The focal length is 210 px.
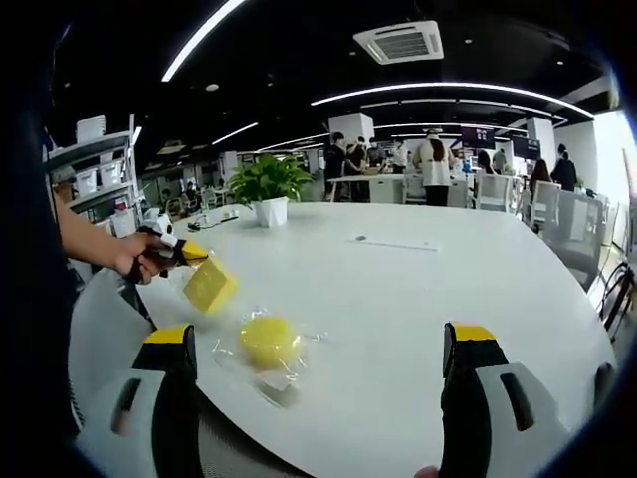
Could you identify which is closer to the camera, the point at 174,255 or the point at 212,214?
the point at 174,255

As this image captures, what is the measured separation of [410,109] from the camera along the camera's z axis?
480.1 centimetres

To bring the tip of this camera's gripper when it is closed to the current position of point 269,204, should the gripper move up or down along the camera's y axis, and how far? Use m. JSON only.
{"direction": "up", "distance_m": 0.185}

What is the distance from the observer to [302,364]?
243 mm

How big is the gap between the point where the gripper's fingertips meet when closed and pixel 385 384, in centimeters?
15.7

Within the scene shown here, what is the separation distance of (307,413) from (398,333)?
17.7 cm

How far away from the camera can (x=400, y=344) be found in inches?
9.98

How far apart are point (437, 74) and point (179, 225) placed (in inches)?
172.08

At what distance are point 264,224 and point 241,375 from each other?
2.531ft

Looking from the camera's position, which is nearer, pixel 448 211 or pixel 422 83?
pixel 448 211

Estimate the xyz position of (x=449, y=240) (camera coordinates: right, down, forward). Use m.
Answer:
(0.404, 0.018, 0.567)

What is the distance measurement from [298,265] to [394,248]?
273 millimetres

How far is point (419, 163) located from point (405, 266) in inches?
97.80

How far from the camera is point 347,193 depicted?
406.2 cm

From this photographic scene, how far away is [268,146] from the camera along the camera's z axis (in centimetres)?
577.8

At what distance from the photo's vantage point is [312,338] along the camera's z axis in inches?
11.51

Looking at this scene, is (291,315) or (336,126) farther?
(336,126)

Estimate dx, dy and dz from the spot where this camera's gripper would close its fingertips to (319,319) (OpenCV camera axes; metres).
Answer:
(-0.011, 0.087, 0.205)

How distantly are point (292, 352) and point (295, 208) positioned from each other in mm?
1113

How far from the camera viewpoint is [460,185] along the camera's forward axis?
2401 mm

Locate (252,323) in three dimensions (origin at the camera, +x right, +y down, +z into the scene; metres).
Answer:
(-0.099, 0.130, 0.278)

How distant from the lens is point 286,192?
87.6 centimetres

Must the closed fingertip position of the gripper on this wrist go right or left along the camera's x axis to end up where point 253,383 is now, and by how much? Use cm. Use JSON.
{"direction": "left", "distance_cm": 9.7}

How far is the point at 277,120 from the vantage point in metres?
5.08

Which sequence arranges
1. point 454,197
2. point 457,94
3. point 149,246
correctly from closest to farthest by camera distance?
point 149,246, point 454,197, point 457,94

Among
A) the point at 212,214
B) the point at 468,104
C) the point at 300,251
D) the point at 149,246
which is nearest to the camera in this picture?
the point at 149,246

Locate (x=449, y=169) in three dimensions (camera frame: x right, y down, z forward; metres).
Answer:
(1.653, -0.829, 2.221)
